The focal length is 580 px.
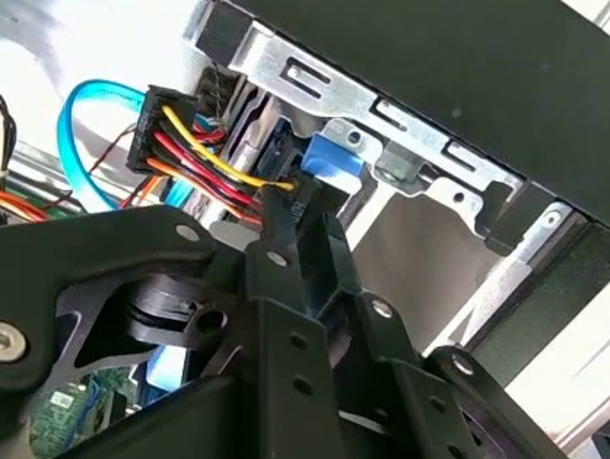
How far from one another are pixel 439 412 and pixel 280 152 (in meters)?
0.097

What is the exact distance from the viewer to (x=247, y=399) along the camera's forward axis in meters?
0.081

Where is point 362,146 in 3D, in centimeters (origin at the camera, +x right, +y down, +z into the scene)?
(1.5, -2.2, 15.9)

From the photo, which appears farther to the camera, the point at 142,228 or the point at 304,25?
the point at 304,25

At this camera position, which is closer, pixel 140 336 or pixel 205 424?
pixel 205 424

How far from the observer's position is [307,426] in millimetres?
76

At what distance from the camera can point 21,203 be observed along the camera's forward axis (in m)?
0.227

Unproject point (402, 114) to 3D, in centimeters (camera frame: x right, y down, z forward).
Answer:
(2.3, -2.8, 14.5)

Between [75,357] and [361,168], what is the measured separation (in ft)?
0.307

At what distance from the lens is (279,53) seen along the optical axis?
0.135 m

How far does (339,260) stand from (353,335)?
26mm

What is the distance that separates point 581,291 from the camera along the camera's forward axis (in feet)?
0.556

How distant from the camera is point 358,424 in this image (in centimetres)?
9.3

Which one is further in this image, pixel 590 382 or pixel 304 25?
pixel 590 382

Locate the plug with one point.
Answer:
(165,133)

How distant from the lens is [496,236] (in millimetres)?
165

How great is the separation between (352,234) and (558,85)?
6.7 centimetres

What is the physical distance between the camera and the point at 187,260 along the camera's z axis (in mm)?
105
